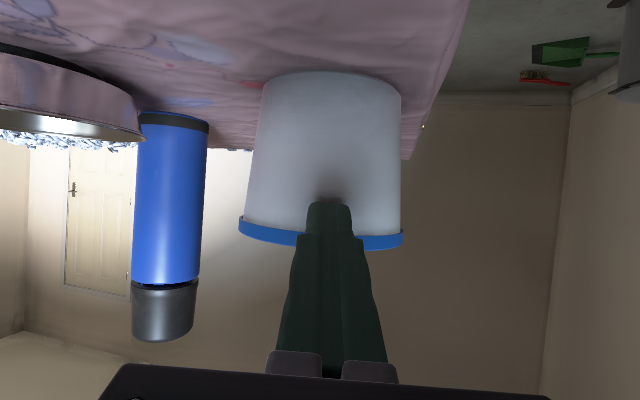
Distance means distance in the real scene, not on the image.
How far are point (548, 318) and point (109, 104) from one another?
272.3 cm

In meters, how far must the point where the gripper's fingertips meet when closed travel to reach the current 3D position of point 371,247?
0.035

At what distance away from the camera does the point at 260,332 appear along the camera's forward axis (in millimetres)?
2694

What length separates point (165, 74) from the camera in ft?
0.700

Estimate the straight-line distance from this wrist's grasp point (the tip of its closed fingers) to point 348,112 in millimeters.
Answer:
62

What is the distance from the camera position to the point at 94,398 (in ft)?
8.144

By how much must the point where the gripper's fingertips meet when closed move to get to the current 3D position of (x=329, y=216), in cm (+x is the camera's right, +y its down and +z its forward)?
(0.0, -0.1, -2.0)

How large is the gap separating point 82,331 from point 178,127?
392.1cm

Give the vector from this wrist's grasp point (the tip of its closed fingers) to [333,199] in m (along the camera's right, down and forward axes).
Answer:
(0.003, -0.009, 0.010)

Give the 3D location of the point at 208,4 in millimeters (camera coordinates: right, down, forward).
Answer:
(-44, -78, 124)

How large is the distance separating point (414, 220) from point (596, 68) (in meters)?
1.356

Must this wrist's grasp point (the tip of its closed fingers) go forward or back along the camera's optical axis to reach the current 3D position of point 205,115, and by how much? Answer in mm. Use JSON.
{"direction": "forward", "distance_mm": 174}

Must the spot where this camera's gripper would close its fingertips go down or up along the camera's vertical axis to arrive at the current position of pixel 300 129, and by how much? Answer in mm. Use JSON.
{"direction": "up", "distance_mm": 50}

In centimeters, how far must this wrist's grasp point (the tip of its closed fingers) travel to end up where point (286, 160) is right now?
4.3

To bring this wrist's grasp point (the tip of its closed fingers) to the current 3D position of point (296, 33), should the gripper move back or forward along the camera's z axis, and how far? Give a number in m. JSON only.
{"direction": "back", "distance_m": 0.025}

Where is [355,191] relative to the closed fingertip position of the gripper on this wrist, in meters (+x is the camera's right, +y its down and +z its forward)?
(0.016, -0.014, 0.012)

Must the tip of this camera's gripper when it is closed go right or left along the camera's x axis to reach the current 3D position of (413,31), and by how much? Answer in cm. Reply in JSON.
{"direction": "right", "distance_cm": 3.5}

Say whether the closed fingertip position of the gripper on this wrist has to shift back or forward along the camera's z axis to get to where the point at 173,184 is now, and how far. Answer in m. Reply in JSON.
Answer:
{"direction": "forward", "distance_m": 0.178}

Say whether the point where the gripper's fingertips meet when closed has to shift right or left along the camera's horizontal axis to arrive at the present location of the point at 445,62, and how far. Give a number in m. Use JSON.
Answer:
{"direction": "right", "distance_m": 0.099}

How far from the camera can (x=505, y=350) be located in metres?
2.219
